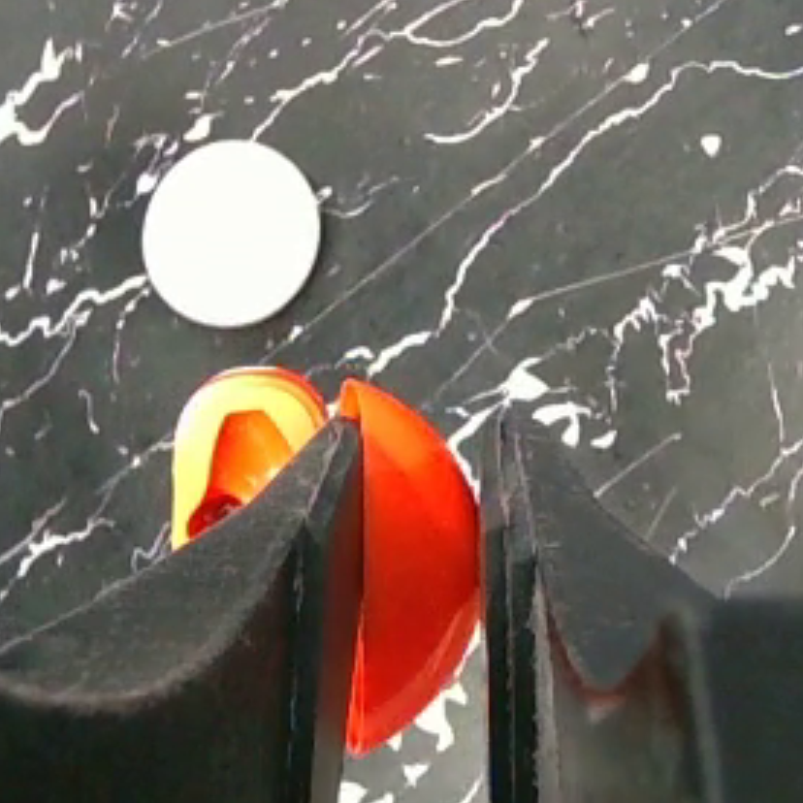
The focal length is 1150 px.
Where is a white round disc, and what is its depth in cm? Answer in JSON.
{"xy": [231, 225], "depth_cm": 30.4}
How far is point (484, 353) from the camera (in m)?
0.29
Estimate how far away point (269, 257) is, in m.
0.30
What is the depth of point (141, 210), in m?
0.33
